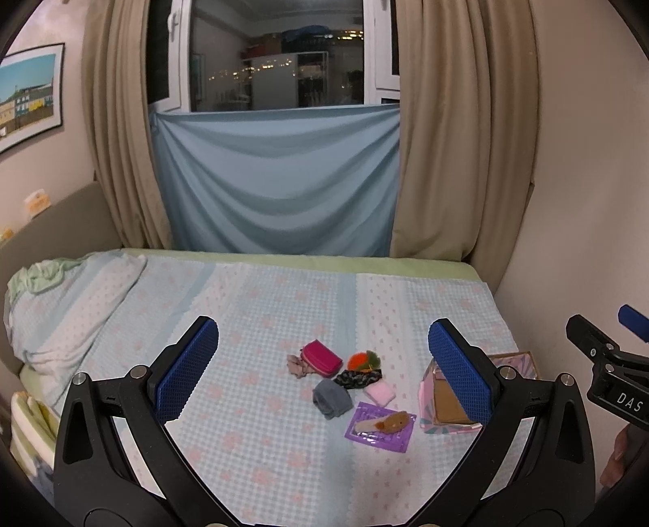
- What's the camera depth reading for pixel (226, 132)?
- Approx. 1.029 metres
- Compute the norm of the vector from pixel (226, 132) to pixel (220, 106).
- Approx. 0.165 metres
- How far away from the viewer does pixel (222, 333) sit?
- Approx. 0.722 metres
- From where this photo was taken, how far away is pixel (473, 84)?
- Approx. 0.604 metres
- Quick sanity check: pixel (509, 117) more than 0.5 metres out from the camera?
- Yes
